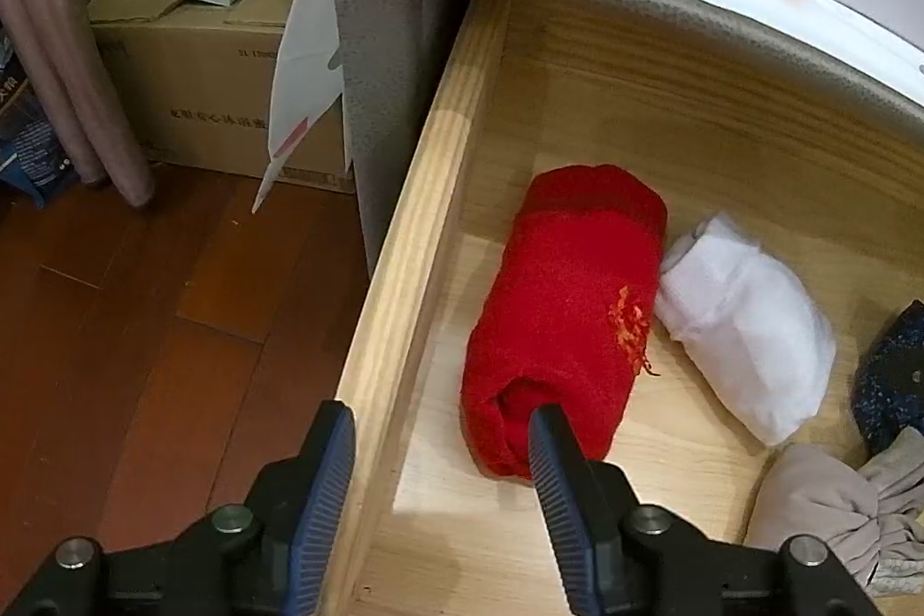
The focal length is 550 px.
3 cm of clearance, enough for the red roll seen at column 564, row 323? (yes/no) No.
